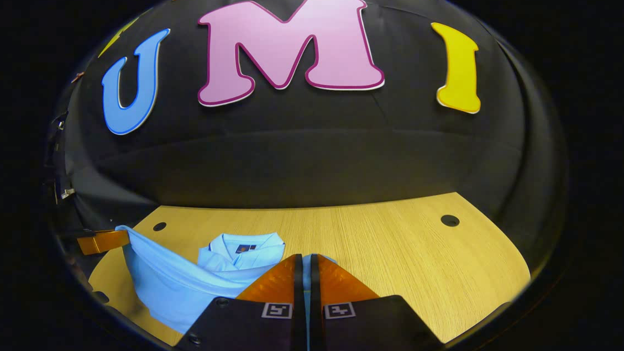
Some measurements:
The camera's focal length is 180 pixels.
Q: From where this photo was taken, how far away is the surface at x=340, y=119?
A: 32.7 centimeters
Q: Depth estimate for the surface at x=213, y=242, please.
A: 33.4 centimeters
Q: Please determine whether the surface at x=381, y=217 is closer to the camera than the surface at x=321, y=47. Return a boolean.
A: false
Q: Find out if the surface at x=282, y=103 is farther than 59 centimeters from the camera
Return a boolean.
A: false
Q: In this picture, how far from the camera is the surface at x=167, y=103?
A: 25.9 centimeters
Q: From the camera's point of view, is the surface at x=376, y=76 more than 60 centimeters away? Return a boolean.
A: false
